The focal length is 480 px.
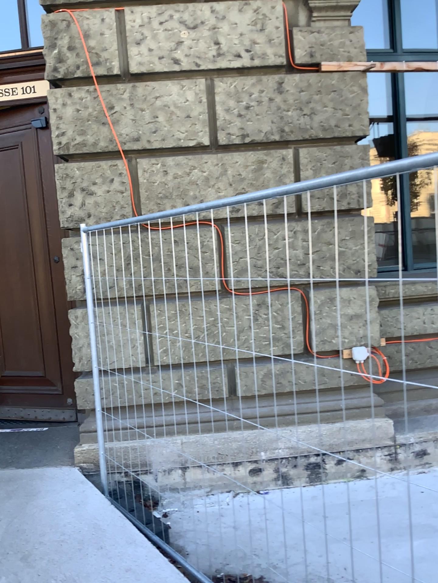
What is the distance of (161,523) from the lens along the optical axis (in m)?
2.91

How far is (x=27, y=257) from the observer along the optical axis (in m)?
4.35

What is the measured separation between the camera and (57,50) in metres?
3.30

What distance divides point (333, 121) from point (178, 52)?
1.17 meters

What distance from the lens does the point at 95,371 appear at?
3312mm

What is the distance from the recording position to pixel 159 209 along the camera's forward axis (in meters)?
3.36

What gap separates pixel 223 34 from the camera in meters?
3.32

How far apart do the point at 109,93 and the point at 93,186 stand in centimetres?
65

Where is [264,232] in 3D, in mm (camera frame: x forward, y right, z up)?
(1977, 191, 217)

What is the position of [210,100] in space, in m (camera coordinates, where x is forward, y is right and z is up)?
(3.34, -0.06, 1.28)

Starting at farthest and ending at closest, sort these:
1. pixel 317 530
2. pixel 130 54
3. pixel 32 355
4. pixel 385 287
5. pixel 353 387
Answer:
pixel 32 355 > pixel 385 287 > pixel 353 387 > pixel 130 54 > pixel 317 530

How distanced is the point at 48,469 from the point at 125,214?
6.10ft

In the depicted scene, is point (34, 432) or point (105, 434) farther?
point (34, 432)

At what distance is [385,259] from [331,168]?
1.13 m

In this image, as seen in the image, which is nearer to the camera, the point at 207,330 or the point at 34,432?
the point at 207,330

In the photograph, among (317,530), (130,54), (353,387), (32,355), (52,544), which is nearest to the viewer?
(52,544)

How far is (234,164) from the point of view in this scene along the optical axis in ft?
11.1

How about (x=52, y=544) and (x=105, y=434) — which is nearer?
(x=52, y=544)

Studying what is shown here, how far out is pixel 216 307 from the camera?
336cm

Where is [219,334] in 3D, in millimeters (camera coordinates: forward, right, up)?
(3385, 7, -349)

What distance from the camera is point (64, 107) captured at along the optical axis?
332cm

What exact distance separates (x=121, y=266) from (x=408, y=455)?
252cm

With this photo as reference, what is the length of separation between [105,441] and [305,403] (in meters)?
1.49
